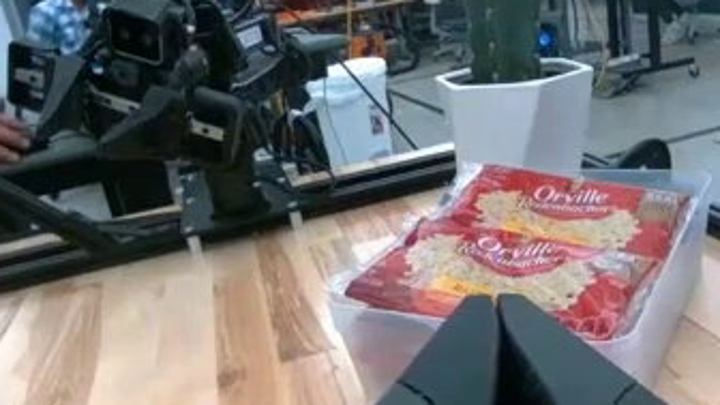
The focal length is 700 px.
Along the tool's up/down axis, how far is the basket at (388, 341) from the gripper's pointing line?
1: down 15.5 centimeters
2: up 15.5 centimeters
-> 1
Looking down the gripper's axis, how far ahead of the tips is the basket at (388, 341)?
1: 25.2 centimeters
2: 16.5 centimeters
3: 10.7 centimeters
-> 1
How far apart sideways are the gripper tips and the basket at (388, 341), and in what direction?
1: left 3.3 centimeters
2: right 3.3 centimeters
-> 1
